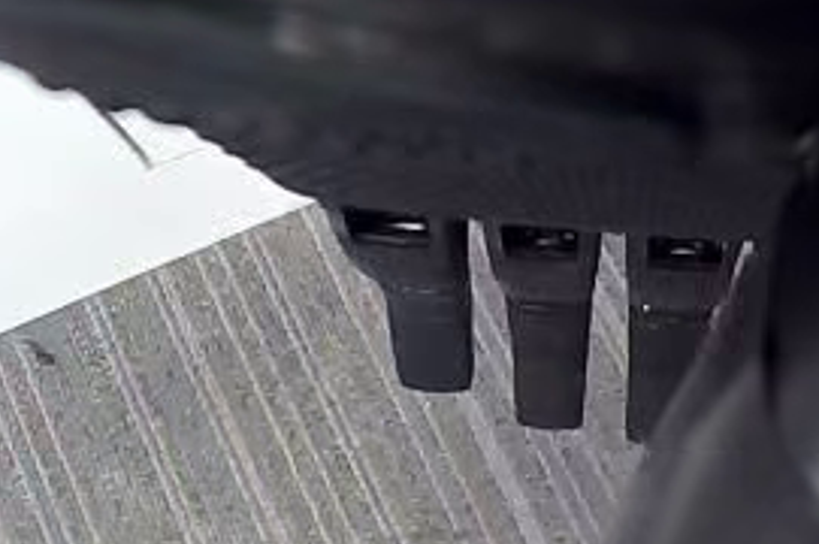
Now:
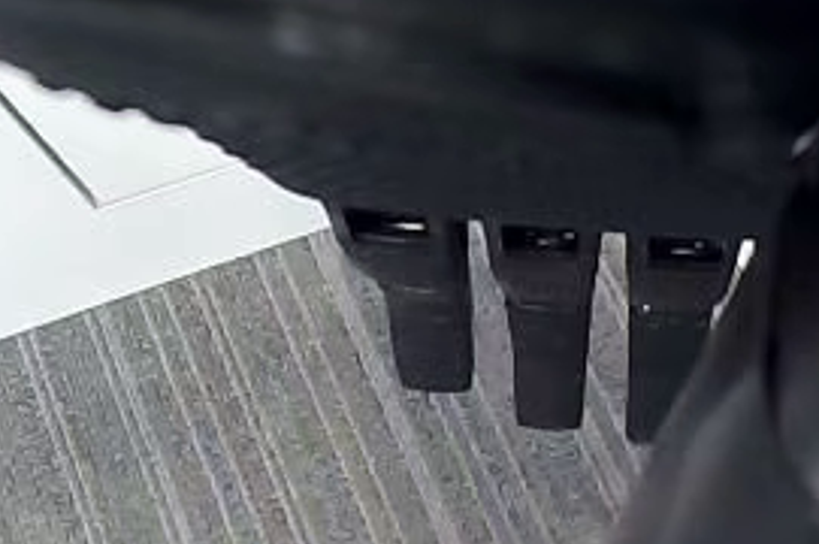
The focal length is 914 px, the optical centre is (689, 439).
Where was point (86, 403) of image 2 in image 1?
[153, 361]
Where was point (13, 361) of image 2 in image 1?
[82, 324]
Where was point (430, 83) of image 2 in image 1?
on the gripper
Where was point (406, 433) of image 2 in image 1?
hidden
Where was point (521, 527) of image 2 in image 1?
[574, 464]
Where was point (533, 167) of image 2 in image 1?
on the gripper
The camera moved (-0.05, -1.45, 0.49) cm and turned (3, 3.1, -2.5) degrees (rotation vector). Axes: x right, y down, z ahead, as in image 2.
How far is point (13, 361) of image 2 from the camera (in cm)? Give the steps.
Same point in image 1: (82, 324)
Lens distortion: small
Without the rotation = (82, 324) rotated by (-3, -3.1, 2.5) degrees = (17, 341)
Parallax in y = 341 − 361 = -20 px
Pixels from centre = 341 − 439 = -98 px
Depth = (focal length × move down − pixels from centre × move ahead) ÷ parallax = (914 × (-1.45) − (-98) × 0.49) ÷ (-20) = (-1325.3 − (-48.02)) ÷ (-20) = -1277.28 ÷ (-20) = 63.9 cm
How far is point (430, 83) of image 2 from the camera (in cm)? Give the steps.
Same point in image 1: it moves with the camera, so can't triangulate
Estimated depth ≈ 5.9 cm
